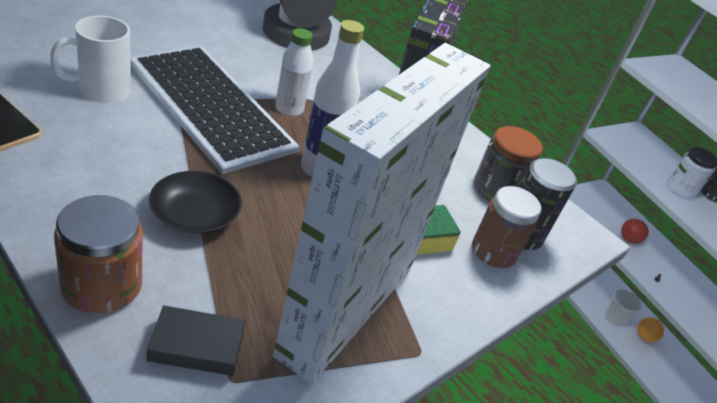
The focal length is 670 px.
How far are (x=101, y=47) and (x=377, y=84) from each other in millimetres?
479

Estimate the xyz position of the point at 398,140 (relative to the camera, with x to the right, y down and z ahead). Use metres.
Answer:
(0.032, -0.049, 0.533)

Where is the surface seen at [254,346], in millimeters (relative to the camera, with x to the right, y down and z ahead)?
(-114, 160, 730)

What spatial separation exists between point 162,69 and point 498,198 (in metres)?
0.57

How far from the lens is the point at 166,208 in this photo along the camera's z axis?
0.85 meters

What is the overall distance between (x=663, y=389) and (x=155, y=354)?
1.61m

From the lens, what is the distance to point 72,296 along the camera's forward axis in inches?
27.61

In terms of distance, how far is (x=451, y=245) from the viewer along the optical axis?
905 millimetres

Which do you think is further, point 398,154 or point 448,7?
point 448,7

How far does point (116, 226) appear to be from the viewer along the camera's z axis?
680mm

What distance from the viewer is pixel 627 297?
1987 mm

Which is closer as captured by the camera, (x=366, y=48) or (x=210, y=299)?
(x=210, y=299)

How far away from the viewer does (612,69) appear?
175.2 cm

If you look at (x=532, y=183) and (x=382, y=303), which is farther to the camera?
(x=532, y=183)

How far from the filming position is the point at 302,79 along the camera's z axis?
3.380ft

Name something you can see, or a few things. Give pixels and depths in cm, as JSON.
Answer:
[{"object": "box", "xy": [196, 341], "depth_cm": 69.5}, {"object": "mug", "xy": [99, 58], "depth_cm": 94.5}, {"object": "bottle", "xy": [295, 73], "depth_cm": 102.0}]

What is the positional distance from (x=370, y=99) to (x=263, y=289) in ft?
1.05

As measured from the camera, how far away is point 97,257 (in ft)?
2.18
